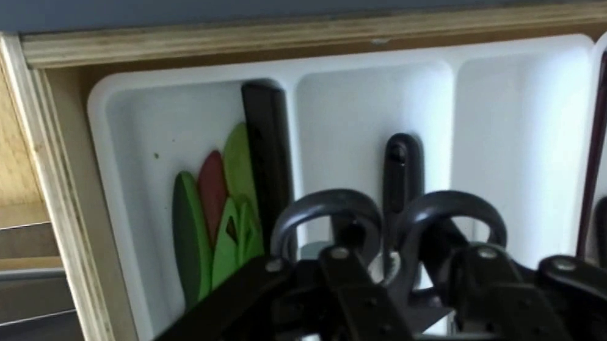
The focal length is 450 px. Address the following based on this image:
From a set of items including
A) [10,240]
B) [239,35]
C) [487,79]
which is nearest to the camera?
[239,35]

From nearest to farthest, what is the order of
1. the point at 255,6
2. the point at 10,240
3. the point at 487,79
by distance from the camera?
the point at 255,6 → the point at 487,79 → the point at 10,240

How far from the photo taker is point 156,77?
20.4 centimetres

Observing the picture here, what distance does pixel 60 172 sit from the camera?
0.169 metres

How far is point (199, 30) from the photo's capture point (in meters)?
0.166

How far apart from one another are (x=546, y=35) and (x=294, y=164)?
6.60 inches

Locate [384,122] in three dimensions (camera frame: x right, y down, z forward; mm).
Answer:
(50, -29, 279)

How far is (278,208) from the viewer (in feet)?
0.842

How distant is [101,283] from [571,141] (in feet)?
0.936

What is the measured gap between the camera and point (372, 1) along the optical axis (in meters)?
0.158

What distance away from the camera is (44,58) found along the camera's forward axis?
0.154m

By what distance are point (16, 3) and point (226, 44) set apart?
69mm

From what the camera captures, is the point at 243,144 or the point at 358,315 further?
the point at 243,144

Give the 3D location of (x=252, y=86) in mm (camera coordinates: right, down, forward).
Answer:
(-27, -44, 240)

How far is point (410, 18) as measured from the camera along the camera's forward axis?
19.8cm

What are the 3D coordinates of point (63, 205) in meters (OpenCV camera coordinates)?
(-0.093, 0.013, 0.172)

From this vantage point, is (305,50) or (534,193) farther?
(534,193)

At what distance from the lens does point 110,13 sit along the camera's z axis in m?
0.140

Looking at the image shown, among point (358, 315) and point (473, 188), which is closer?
point (358, 315)

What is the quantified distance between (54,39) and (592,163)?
0.351 meters

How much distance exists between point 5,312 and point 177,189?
46.5 centimetres

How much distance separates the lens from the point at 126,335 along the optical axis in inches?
9.02
